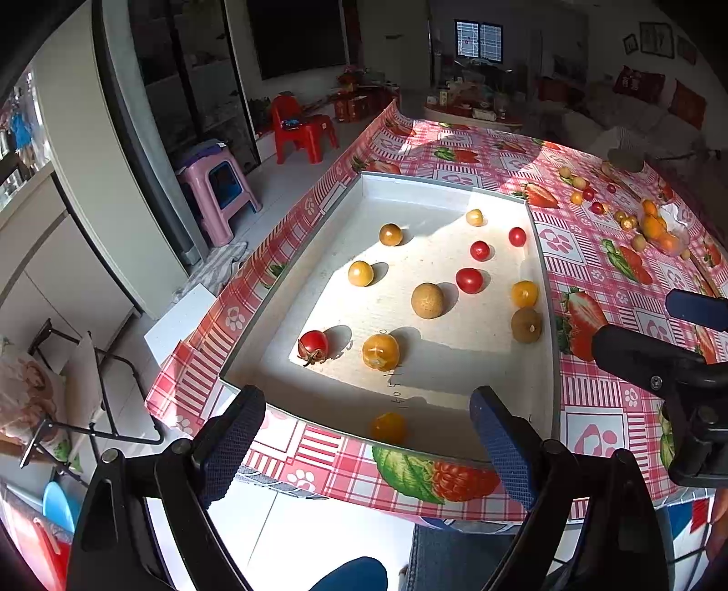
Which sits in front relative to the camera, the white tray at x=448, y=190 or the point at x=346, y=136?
white tray at x=448, y=190
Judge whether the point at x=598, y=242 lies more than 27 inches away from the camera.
no
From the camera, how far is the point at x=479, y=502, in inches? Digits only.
5.1
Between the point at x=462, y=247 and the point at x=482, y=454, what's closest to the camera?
point at x=482, y=454
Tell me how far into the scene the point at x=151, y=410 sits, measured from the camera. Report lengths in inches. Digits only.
5.4
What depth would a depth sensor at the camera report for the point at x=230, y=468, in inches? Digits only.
2.9
